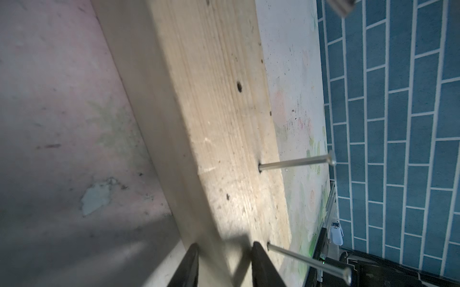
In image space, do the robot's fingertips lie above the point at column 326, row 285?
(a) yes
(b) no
a
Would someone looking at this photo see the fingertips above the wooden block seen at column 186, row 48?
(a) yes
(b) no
b
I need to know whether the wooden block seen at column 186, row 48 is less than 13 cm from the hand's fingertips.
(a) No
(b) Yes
b
